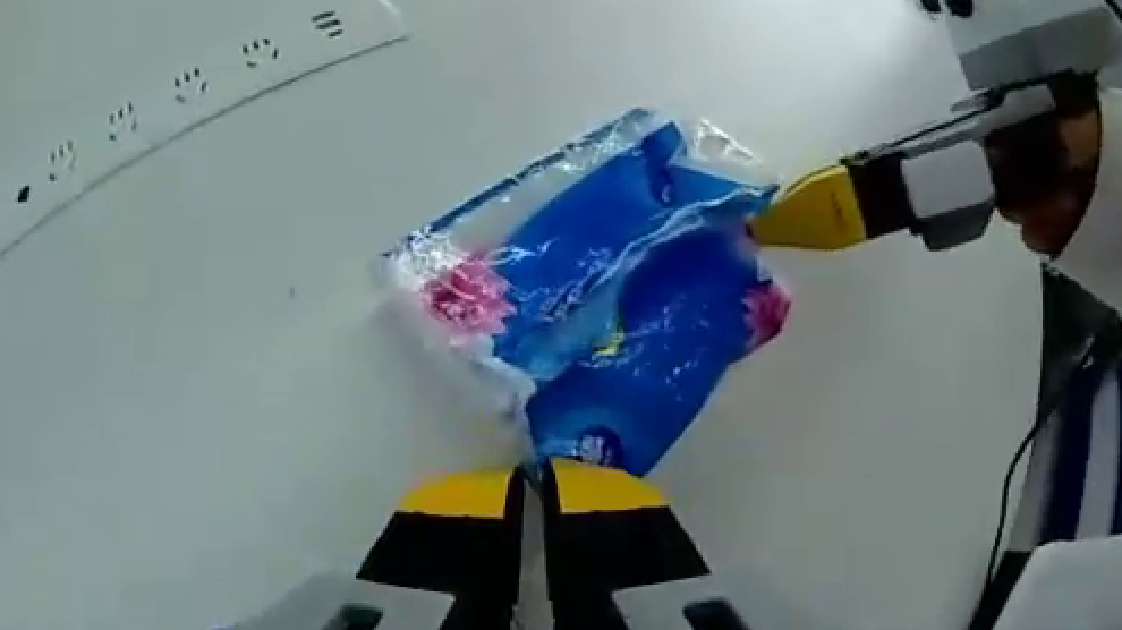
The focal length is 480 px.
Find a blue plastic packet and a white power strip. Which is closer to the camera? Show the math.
Blue plastic packet: at (597, 288), depth: about 14.8 cm
White power strip: at (309, 39), depth: about 22.1 cm
Depths: 14.8 < 22.1
Closer: blue plastic packet
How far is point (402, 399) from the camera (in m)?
0.157
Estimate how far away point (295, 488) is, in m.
0.132
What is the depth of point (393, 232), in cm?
18.5
